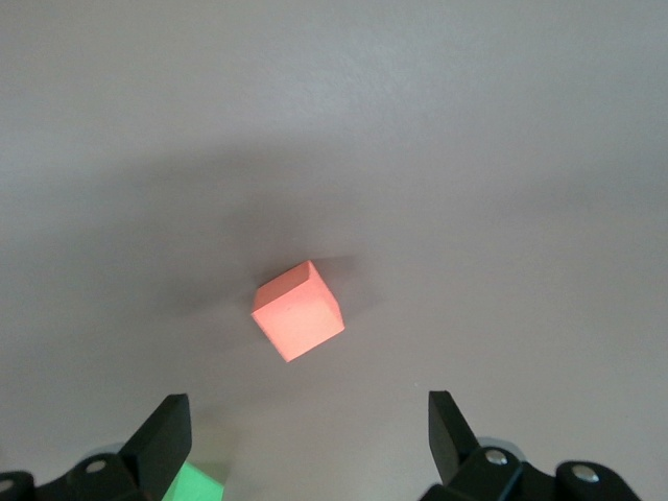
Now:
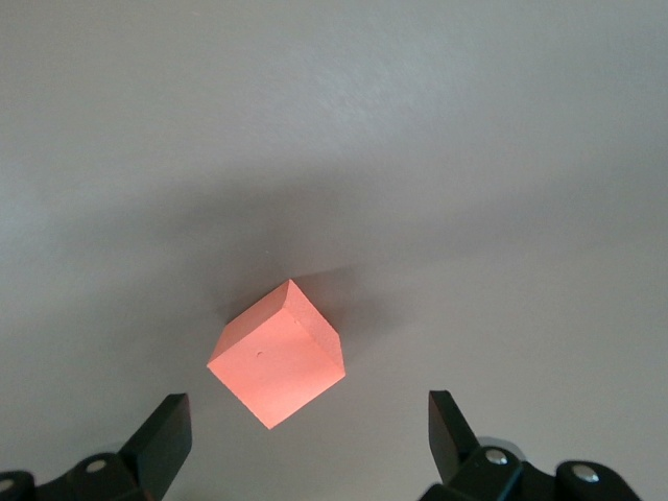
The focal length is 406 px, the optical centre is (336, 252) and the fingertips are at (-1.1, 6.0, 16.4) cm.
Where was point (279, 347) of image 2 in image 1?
[302, 306]
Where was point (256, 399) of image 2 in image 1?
[282, 339]
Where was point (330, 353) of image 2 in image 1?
[335, 313]
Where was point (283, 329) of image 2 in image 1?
[305, 294]
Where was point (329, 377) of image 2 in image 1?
[333, 329]
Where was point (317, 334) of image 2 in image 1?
[328, 300]
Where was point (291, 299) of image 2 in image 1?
[311, 274]
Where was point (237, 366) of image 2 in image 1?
[272, 316]
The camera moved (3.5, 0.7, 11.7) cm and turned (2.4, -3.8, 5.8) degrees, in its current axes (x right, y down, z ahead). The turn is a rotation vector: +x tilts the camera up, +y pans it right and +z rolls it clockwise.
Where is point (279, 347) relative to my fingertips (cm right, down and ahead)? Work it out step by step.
Match in image 1: (302, 306)
Lens distortion: small
Corrected for the turn = (302, 306) rotated by (-2.4, 3.8, -5.8) degrees = (335, 325)
Disparity in x = 335 − 279 = 56 px
Pixels from centre = 335 − 336 = -1 px
Depth = (focal length × move right − pixels from centre × move ahead) / disparity = (406 × 3.5 − (-1) × 11.7) / 56 = (1421 − (-11.7)) / 56 = 1432.7 / 56 = 25.6 cm
Right of the camera = (x − centre x) × depth / focal length = (279 − 336) × 25.6 / 406 = -3.6 cm
Down from the camera = (y − centre y) × depth / focal length = (347 − 252) × 25.6 / 406 = 6.0 cm
From the fingertips = (right, down, depth) − fingertips = (-3.6, 6.0, 25.6) − (-1.1, 6.0, 16.4) = (-2.5, 0.0, 9.2) cm
Would closing now pinch that exact spot? no
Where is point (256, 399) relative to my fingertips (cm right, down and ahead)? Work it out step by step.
Match in image 1: (282, 339)
Lens distortion: small
Corrected for the turn = (282, 339) rotated by (-2.4, 3.8, -5.8) degrees = (319, 360)
Disparity in x = 319 − 256 = 63 px
Pixels from centre = 319 − 336 = -17 px
Depth = (focal length × move right − pixels from centre × move ahead) / disparity = (406 × 3.5 − (-17) × 11.7) / 63 = (1421 − (-198.9)) / 63 = 1619.9 / 63 = 25.7 cm
Right of the camera = (x − centre x) × depth / focal length = (256 − 336) × 25.7 / 406 = -5.1 cm
Down from the camera = (y − centre y) × depth / focal length = (399 − 252) × 25.7 / 406 = 9.3 cm
From the fingertips = (right, down, depth) − fingertips = (-5.1, 9.3, 25.7) − (-1.1, 6.0, 16.4) = (-4.0, 3.3, 9.3) cm
Would closing now pinch that exact spot? no
